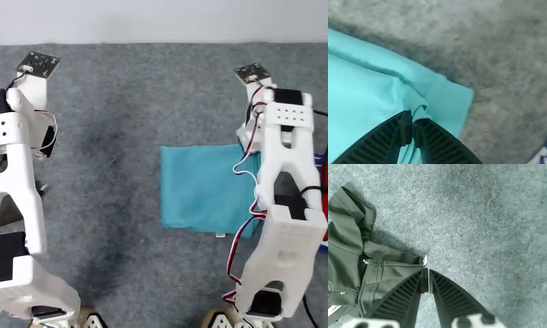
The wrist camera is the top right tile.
<question>What's the 3D distance pixel (421, 43) to the teal shirt at (331, 106)? [cm] Just the number.</question>
<answer>7.2</answer>
<question>Can you tell how far pixel (537, 143) is from the camera? [cm] Just the number.</question>
<answer>17.9</answer>
<question>Figure out whether pixel (397, 127) or the teal shirt at (331, 106) is nearer the camera.</question>
<answer>pixel (397, 127)</answer>
<question>Guess how far pixel (514, 107) is from the lens. [cm] Just the number.</question>
<answer>16.7</answer>
